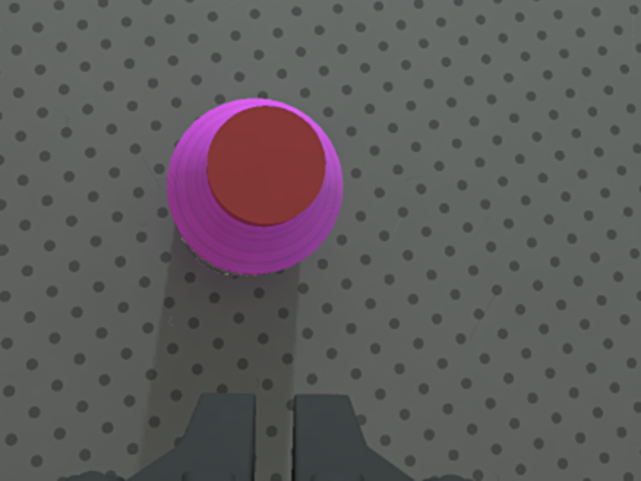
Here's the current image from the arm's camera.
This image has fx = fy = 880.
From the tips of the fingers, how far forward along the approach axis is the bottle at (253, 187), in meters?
About 0.090 meters.

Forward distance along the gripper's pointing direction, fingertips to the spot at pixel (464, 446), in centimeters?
About 17.6 centimeters.

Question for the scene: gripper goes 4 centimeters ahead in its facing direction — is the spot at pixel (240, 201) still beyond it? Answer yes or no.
Yes.

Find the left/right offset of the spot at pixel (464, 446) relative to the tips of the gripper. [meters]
0.074 meters right.

